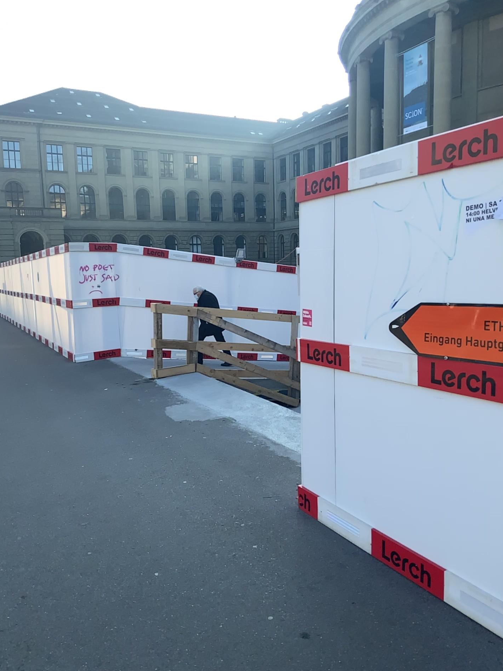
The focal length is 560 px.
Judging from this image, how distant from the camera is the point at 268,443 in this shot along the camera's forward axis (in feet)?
16.3

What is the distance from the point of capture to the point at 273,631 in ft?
7.96

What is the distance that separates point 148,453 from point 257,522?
1600mm

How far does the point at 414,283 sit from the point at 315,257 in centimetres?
82

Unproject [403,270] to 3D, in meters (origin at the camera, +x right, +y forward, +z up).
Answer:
(0.73, 2.69, 0.31)

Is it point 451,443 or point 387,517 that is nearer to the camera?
point 451,443

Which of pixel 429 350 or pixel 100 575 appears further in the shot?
pixel 100 575

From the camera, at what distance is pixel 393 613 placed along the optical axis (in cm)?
251

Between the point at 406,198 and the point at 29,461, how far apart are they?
363 cm

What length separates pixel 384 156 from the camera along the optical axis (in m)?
2.74

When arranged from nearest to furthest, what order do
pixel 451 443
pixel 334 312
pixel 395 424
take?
1. pixel 451 443
2. pixel 395 424
3. pixel 334 312

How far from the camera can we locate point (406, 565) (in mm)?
2777

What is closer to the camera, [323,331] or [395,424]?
[395,424]

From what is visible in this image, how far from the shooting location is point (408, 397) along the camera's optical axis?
8.93 ft

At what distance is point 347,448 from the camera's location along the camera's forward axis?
3186 millimetres

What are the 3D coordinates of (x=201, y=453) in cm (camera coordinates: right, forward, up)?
(-42, 473, -99)

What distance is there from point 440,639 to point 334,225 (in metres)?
2.05

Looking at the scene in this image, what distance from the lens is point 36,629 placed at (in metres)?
2.52

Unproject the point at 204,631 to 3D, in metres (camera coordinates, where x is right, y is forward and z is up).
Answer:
(-0.20, 2.45, -1.28)

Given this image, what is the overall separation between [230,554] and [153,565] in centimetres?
41

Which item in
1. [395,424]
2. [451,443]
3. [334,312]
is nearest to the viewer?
[451,443]

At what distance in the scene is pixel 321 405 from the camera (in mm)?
3321

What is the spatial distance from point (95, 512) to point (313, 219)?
2303 mm
